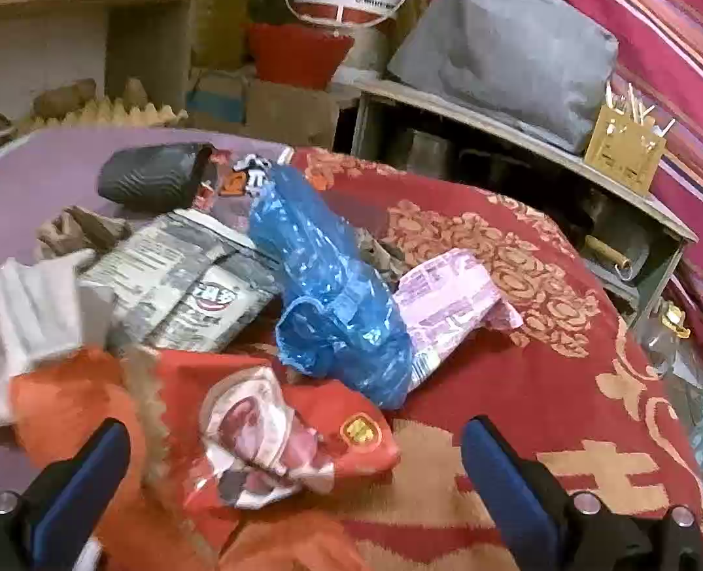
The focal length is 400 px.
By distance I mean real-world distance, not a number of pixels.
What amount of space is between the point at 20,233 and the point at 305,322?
9.55 inches

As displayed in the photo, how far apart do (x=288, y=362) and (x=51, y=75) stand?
0.909m

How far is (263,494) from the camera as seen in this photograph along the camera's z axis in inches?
4.45

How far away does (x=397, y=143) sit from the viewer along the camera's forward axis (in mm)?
878

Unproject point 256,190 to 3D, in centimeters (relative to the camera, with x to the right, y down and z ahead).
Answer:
(-5.4, -5.5, 22.3)

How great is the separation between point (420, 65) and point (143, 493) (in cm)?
100.0

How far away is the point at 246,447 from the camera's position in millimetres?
113

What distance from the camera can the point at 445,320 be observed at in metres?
0.196

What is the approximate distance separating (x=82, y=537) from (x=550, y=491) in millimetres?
108

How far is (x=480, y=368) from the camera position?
0.222m

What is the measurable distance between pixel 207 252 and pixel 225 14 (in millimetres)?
880

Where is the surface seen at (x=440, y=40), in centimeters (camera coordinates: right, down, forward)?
(22.8, -57.0, 80.8)

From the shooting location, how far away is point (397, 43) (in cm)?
91.2

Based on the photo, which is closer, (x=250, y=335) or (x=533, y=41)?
(x=250, y=335)

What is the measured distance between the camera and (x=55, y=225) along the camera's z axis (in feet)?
0.594

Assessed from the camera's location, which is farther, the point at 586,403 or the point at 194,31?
the point at 194,31

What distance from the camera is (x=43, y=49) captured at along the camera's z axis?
550mm

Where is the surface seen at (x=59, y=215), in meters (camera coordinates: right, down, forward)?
(-0.167, -0.043, 0.186)

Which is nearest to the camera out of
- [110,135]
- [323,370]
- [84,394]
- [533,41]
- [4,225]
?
[84,394]

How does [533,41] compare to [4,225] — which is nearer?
[4,225]

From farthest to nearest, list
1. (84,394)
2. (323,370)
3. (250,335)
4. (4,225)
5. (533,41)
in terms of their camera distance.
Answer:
1. (533,41)
2. (4,225)
3. (250,335)
4. (323,370)
5. (84,394)

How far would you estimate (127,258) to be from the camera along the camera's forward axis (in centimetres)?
18.7

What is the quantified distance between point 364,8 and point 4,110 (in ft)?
2.747
